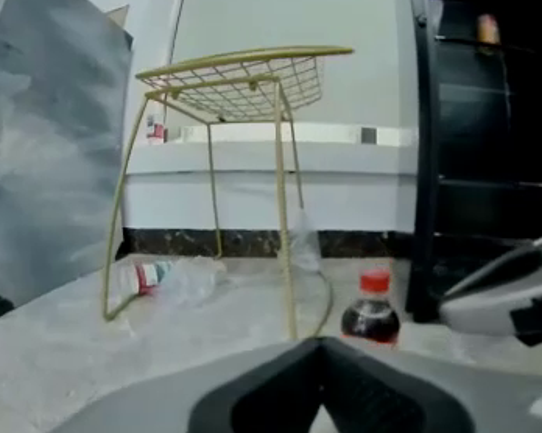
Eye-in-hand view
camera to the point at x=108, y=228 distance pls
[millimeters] It's 748 mm away.
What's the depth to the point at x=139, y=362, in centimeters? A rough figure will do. The camera is 30 cm from the point at x=139, y=362.
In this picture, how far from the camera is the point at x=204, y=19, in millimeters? The point at x=204, y=19 sits about 941 mm away.
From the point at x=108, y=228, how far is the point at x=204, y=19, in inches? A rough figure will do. 40 in
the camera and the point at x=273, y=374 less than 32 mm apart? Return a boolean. false
